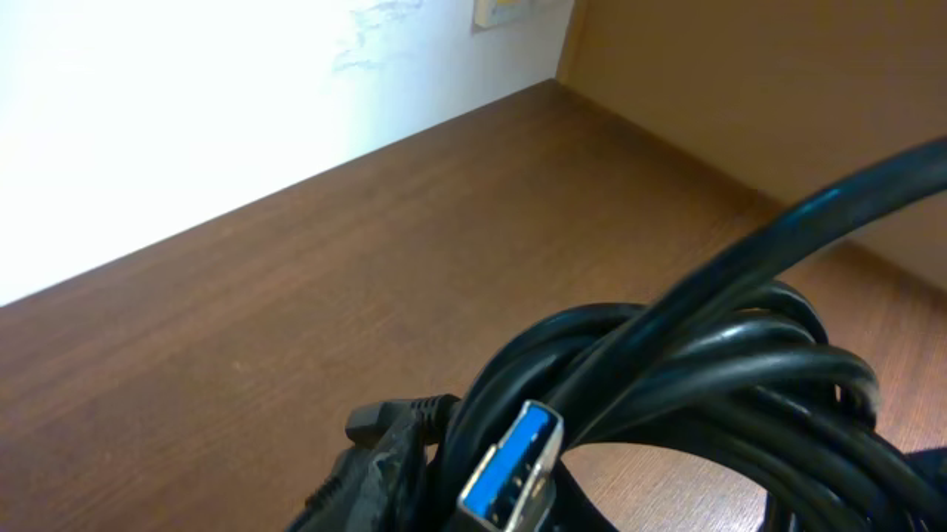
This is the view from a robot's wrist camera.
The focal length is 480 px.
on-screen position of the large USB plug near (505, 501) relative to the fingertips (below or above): below
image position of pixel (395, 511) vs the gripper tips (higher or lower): lower
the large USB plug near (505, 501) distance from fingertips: 2.1 centimetres
